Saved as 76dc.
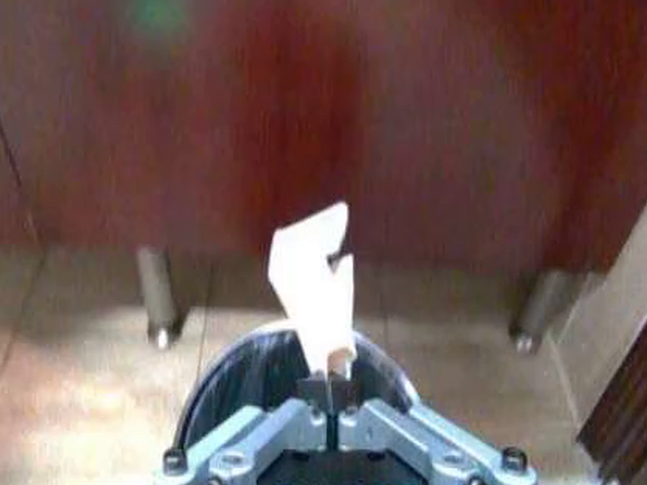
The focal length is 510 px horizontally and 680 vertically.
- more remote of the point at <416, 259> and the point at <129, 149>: point at <416, 259>
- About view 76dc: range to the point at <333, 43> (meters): 0.49
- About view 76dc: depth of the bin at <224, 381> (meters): 0.49
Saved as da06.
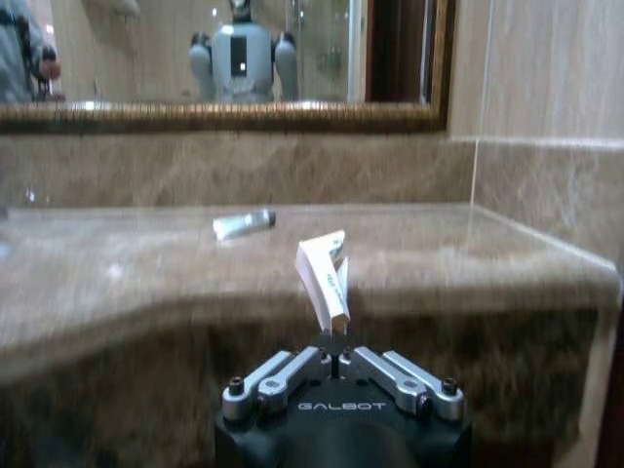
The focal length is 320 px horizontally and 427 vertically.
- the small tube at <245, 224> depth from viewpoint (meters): 0.58
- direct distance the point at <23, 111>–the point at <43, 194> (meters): 0.14
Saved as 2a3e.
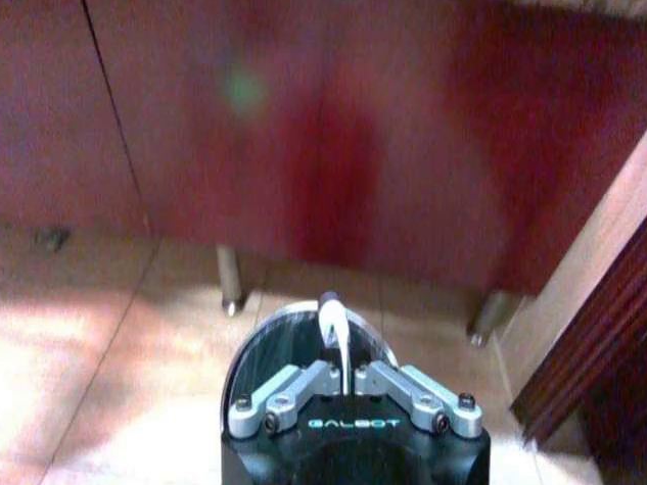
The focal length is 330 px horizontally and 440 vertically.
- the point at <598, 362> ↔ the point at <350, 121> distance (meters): 0.46
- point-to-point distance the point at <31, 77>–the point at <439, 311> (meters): 0.83
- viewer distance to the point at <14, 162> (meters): 0.55
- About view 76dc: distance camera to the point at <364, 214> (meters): 0.61
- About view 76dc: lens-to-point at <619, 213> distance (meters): 0.63
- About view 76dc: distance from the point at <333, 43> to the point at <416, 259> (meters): 0.26
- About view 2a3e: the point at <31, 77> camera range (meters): 0.47
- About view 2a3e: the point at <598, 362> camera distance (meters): 0.49
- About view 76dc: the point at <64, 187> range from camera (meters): 0.56
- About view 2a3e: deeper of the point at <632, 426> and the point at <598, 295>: point at <632, 426>
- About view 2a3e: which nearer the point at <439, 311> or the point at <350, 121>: point at <350, 121>
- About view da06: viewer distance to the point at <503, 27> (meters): 0.67
